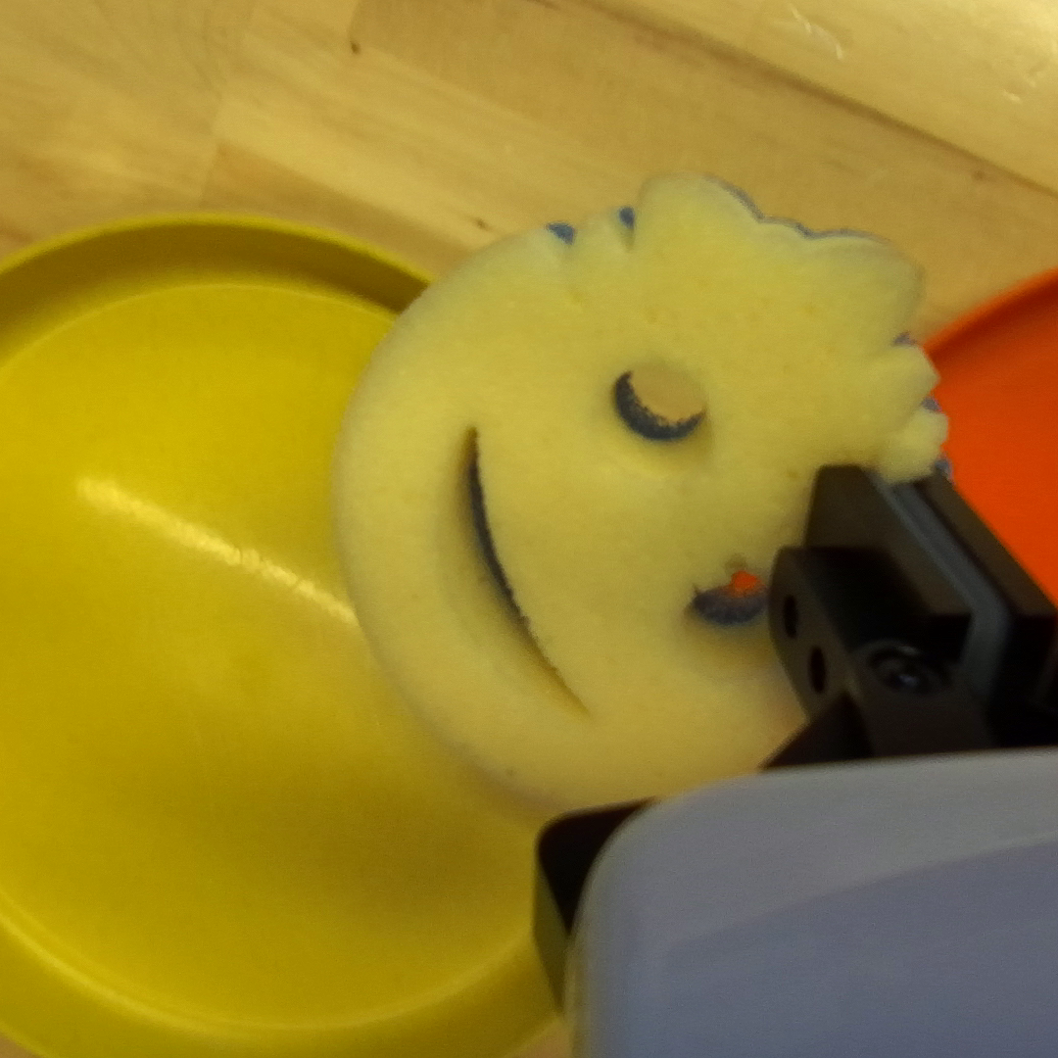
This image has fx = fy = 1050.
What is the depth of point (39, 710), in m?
0.308
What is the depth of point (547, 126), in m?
0.264
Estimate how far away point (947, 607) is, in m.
0.118
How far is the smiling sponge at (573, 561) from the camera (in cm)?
16.8
